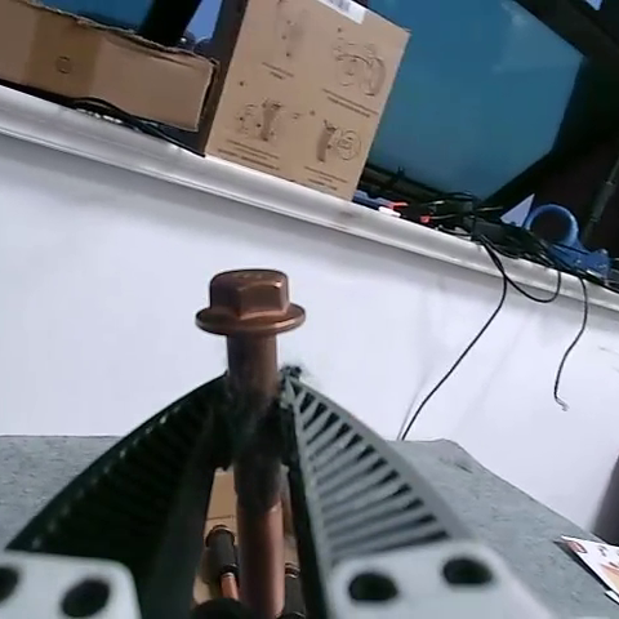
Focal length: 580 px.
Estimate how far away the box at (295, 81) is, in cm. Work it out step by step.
Physical size ~ 17.8 cm
Edges: (211, 54), (382, 110)
Size in the image = sqrt((382 - 211)**2 + (110 - 54)**2) = 180 px
Distance from the camera = focal length * physical size / size in the image = 580 * 17.8 / 180 = 57.4 cm
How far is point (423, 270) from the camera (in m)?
0.677
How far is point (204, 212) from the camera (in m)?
0.514
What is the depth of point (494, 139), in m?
0.985
